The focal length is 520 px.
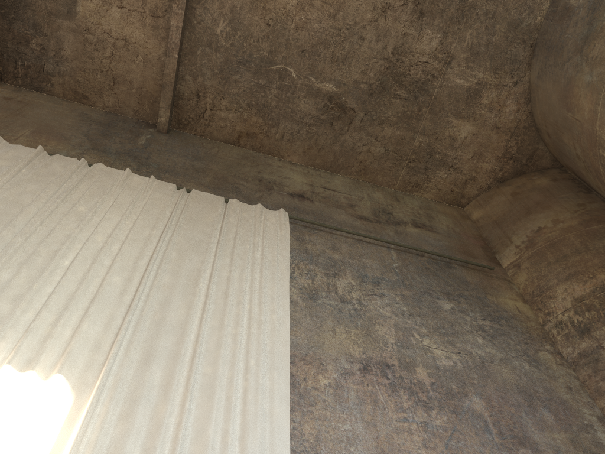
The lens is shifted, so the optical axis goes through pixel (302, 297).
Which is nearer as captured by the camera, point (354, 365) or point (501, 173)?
point (354, 365)

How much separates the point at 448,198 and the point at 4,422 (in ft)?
31.2

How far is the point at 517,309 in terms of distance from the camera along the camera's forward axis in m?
7.92

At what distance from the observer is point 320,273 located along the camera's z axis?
709cm

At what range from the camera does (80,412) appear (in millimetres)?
3976

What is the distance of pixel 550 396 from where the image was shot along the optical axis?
622cm

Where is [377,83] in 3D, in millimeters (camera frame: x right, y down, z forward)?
(1399, -4006, 9716)

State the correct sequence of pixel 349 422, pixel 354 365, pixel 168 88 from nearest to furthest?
pixel 349 422, pixel 354 365, pixel 168 88

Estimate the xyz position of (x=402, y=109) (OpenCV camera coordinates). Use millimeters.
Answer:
(1929, -3611, 10000)

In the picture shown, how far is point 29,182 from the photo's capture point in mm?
6561

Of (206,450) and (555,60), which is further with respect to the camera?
(555,60)

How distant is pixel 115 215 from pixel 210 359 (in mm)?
2706

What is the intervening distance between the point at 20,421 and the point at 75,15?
7.98 metres

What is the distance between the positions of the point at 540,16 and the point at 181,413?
9.29 m

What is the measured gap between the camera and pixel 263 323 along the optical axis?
5.49 m

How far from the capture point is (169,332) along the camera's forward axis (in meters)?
4.98

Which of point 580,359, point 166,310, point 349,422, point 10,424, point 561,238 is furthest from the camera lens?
point 561,238

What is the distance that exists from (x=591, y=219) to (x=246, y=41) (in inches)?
266

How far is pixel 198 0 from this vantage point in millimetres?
8906

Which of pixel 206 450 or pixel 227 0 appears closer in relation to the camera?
pixel 206 450

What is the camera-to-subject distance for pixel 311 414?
4.86 m

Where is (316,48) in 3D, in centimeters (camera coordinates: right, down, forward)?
(26, -448, 936)

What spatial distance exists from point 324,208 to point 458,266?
2461 mm
